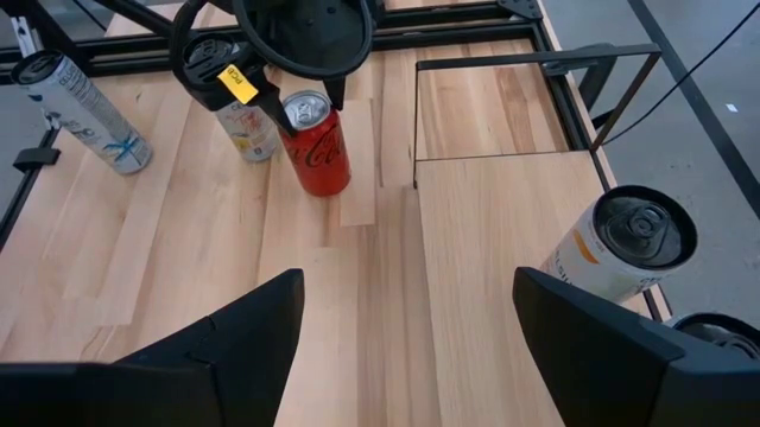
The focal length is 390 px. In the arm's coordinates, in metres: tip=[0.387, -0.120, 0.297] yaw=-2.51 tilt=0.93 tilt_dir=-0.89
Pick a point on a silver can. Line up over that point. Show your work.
Silver can: pixel (249, 126)
Spot straight below the gripper: (408, 406)
Error right in the image: about -0.177 m
Error up in the image: about 0.294 m
Image right, in the arm's axes = (cos(yaw), sin(yaw)) = (cos(-2.51), sin(-2.51)) = (-0.807, -0.590)
Image up, in the arm's axes = (-sin(yaw), cos(yaw)) = (0.590, -0.807)
Move = error right * image right + error up * image up = -0.177 * (-0.807, -0.590) + 0.294 * (0.590, -0.807) = (0.316, -0.133) m
New position = tip + move = (0.387, -0.120) + (0.316, -0.133) = (0.703, -0.253) m
Length of the move = sqrt(0.316^2 + (-0.133)^2) = 0.343 m
Lined up to begin with (within 0.02 m)? 0.343 >= 0.02, so no
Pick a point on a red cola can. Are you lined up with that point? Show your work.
Red cola can: pixel (315, 148)
Spot straight below the gripper: (408, 406)
Error right in the image: about -0.086 m
Error up in the image: about 0.229 m
Image right, in the arm's axes = (cos(yaw), sin(yaw)) = (cos(-2.51), sin(-2.51)) = (-0.807, -0.590)
Image up, in the arm's axes = (-sin(yaw), cos(yaw)) = (0.590, -0.807)
Move = error right * image right + error up * image up = -0.086 * (-0.807, -0.590) + 0.229 * (0.590, -0.807) = (0.205, -0.134) m
New position = tip + move = (0.387, -0.120) + (0.205, -0.134) = (0.592, -0.254) m
Length of the move = sqrt(0.205^2 + (-0.134)^2) = 0.245 m
Lined up (within 0.02 m)? 0.245 >= 0.02, so no
